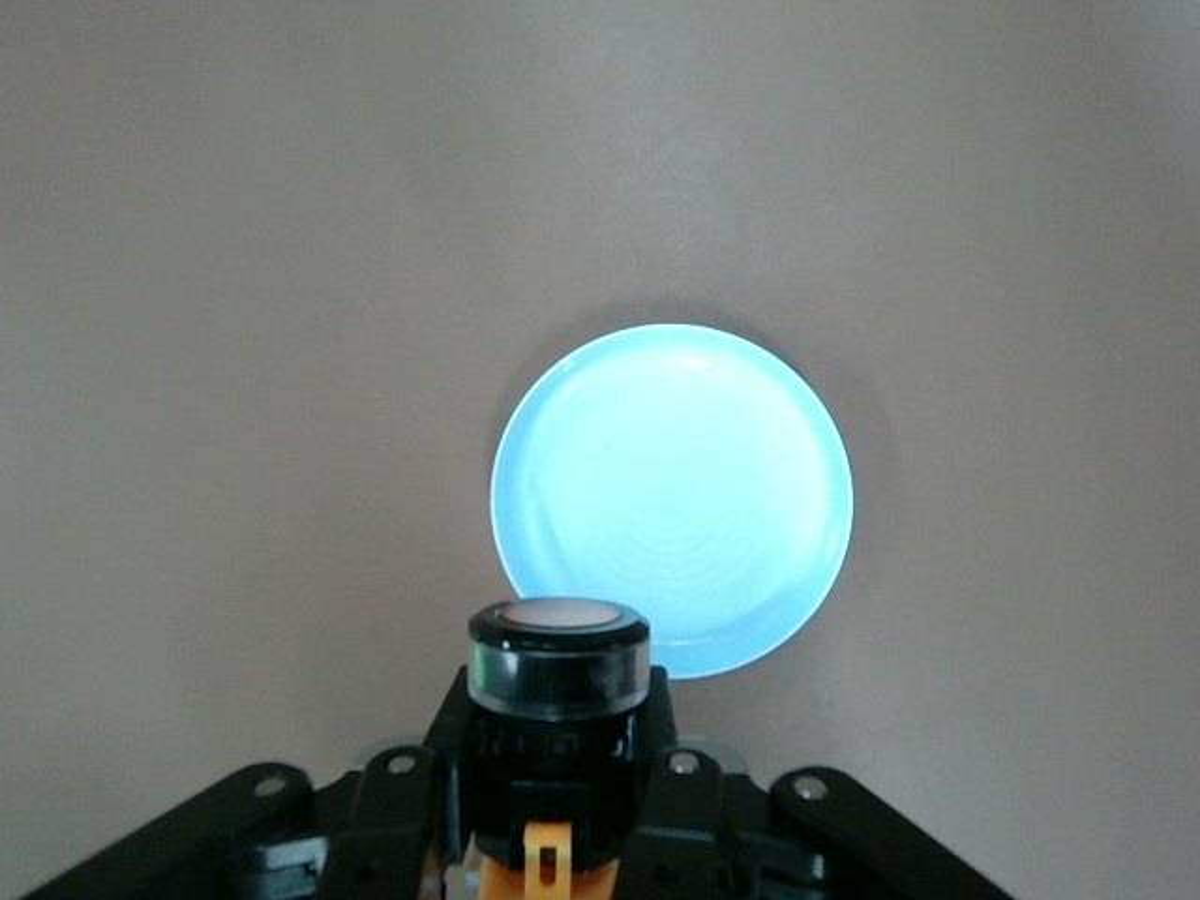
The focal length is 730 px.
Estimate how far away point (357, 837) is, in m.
0.09
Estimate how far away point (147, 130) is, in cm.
39.5
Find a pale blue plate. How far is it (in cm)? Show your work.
Position in the image: (672, 469)
Edges: (518, 408), (837, 575)
Size in pixels = √((837 - 518)² + (575 - 408)²) = 360 px
Real size ≈ 18.6 cm
Distance from the camera = focal length · real size / size in pixels = 730 · 18.6 / 360 = 37.7 cm
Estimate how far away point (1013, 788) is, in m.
0.39
